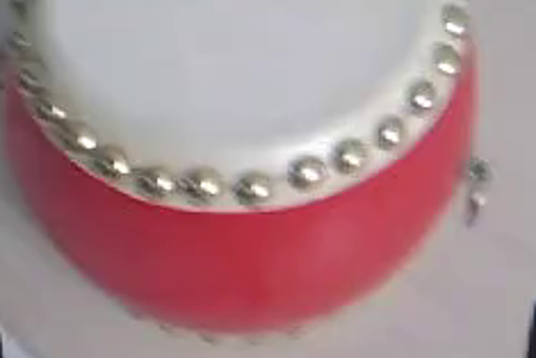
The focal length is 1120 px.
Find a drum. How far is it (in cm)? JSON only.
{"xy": [233, 67], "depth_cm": 27.4}
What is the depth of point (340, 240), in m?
0.285
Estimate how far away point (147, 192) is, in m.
0.267
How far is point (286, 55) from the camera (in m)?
0.276
